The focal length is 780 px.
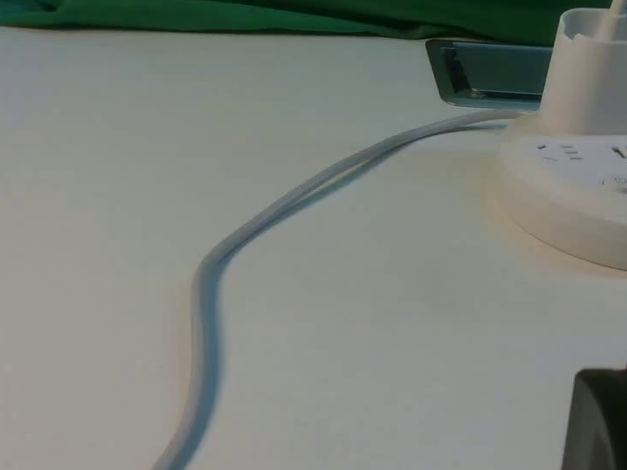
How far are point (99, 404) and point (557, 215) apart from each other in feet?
0.769

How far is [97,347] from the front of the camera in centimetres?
32.8

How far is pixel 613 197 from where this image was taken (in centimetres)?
38.1

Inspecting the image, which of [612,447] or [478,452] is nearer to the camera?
[612,447]

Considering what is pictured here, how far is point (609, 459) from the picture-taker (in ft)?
0.317

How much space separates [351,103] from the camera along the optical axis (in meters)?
0.522

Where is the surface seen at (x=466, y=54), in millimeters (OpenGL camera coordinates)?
(118, 140, -599)

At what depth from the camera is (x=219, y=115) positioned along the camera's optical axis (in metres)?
0.499

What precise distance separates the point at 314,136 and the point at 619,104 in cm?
17.8

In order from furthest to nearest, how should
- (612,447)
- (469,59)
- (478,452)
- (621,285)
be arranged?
(469,59), (621,285), (478,452), (612,447)

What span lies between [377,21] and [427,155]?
0.210 meters

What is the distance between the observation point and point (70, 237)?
0.388 metres

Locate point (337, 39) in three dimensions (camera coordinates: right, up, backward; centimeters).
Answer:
(1.9, 15.3, -60.8)

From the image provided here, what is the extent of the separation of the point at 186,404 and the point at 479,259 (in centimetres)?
16.5

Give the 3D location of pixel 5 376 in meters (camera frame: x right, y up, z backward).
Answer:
(-0.121, -0.056, -0.312)

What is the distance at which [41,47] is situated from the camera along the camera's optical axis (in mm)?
566

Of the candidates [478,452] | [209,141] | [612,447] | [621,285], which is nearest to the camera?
[612,447]

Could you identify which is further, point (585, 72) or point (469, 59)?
point (469, 59)

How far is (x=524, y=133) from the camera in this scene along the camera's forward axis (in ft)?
1.423

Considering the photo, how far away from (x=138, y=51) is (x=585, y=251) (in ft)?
1.148

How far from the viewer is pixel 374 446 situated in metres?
0.290

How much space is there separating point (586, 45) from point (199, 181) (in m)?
0.219

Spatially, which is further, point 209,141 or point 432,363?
point 209,141
